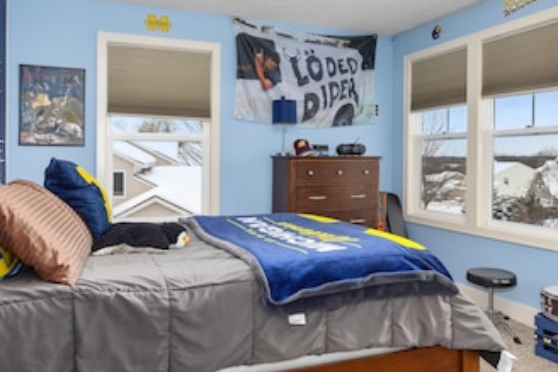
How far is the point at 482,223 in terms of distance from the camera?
13.1 feet

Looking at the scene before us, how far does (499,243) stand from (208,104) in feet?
8.60

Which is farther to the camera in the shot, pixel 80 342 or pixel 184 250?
pixel 184 250

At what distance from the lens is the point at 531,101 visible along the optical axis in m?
3.70

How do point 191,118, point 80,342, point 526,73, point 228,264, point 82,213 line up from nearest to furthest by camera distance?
1. point 80,342
2. point 228,264
3. point 82,213
4. point 526,73
5. point 191,118

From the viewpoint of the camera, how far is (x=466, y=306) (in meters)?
1.99

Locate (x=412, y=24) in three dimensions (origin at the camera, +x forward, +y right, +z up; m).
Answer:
(4.57, 1.23, 1.49)

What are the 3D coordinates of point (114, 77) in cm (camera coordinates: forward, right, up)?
(399, -134, 89)

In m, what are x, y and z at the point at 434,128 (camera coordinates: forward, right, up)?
(4.66, 1.46, 0.55)

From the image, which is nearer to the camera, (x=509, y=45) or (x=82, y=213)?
(x=82, y=213)

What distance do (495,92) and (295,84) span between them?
1685 mm

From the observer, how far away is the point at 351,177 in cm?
430

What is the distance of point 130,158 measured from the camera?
14.1ft

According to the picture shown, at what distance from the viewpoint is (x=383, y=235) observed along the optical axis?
7.96 ft

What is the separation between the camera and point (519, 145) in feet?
12.5

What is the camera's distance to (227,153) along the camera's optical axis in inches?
171

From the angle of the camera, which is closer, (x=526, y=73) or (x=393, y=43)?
(x=526, y=73)

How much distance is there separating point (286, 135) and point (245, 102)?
1.67ft

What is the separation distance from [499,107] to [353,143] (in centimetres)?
134

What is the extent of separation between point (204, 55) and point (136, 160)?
3.60ft

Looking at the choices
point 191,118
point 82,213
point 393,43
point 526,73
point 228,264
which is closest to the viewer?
point 228,264

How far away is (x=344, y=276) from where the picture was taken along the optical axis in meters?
1.81

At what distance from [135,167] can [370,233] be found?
2.56 metres
